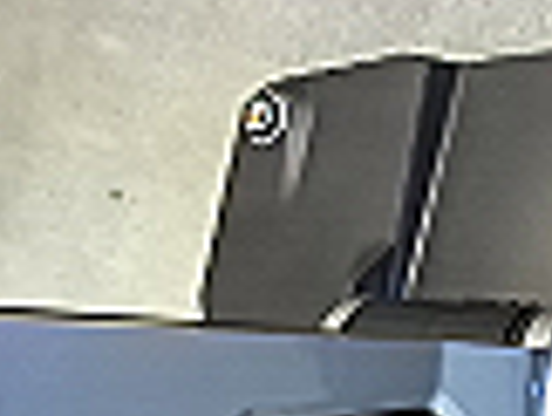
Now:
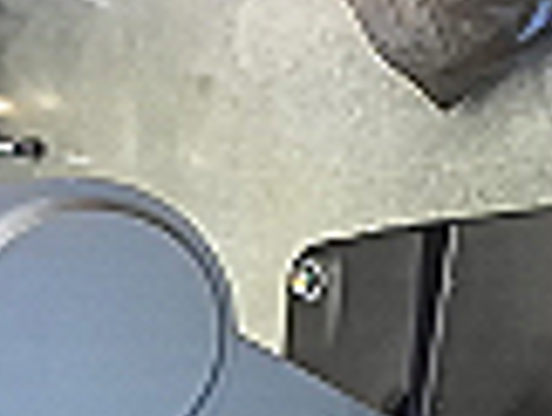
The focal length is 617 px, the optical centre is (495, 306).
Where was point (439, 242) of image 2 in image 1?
[445, 81]
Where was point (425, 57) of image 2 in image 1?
out of view
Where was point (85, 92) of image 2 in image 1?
out of view
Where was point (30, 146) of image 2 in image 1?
out of view
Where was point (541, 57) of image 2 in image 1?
out of view
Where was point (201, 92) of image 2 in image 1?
out of view
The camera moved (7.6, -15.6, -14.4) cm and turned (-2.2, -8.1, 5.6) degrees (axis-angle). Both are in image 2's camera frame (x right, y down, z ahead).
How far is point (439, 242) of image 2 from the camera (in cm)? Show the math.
Same point in image 1: (445, 81)
Lens distortion: small
With the camera's turn undone = (445, 81) rotated by (2.2, 8.1, -5.6) degrees = (509, 57)
Shift in y = 57 - 242 = -185 px
Pixels from centre = 57 - 306 = -249 px
Depth = (focal length * move down - pixels from centre * move ahead) / shift = (617 * (-15.6) - (-249) * (-14.4)) / (-185) = (-9625.2 - 3585.6) / (-185) = -13210.8 / (-185) = 71.4 cm
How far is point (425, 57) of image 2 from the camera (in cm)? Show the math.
Same point in image 1: out of view, so can't triangulate
Depth by eye ≈ 81.3 cm
